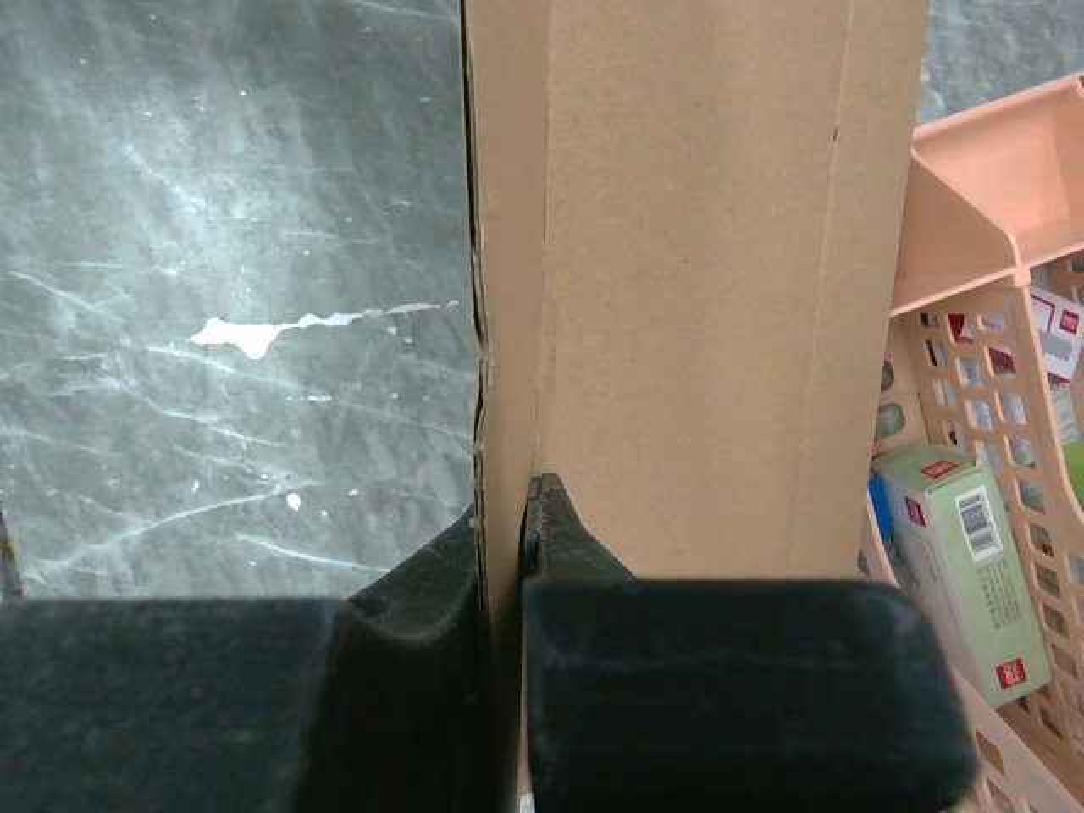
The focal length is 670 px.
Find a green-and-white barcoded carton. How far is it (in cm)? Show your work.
Location: (961, 568)
Edge pixels: (921, 444), (1000, 705)
Apparent size = sqrt((1000 - 921)**2 + (705 - 444)**2) = 273 px
Real size ~ 12.4 cm
Distance from the camera = focal length * real size / apparent size = 670 * 12.4 / 273 = 30.4 cm
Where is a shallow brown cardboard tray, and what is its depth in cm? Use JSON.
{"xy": [690, 165], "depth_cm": 17.6}
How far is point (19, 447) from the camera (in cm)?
30.8
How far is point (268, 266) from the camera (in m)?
0.31
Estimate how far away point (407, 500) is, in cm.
32.8
